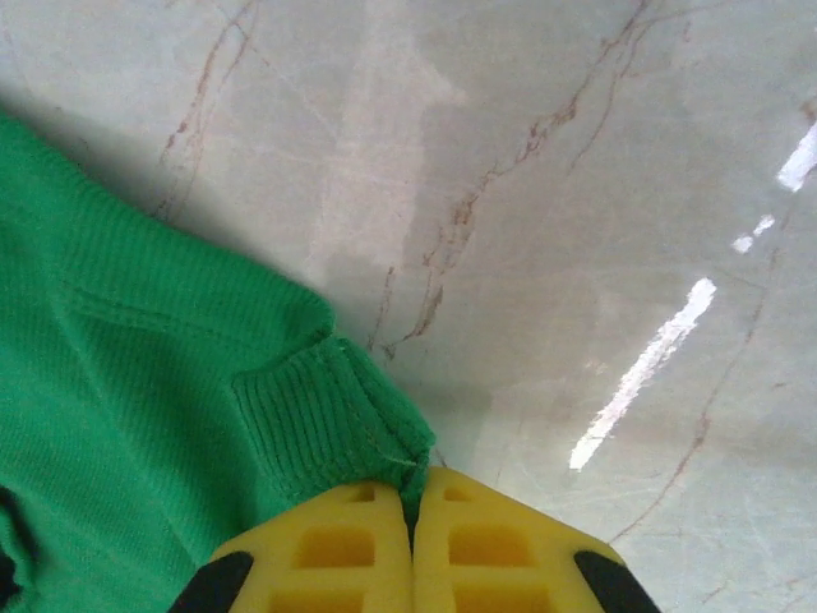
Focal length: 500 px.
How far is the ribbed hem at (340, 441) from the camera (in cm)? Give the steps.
Physical size ≈ 3.1 cm
Edge pixels: (266, 472), (417, 411)
Size in pixels = √((417 - 266)² + (472 - 411)²) = 163 px
Distance from the camera = focal length · physical size / size in pixels = 500 · 3.1 / 163 = 9.5 cm
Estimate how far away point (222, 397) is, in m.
0.11
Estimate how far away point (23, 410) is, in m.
0.14
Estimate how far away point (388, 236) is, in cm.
8.8
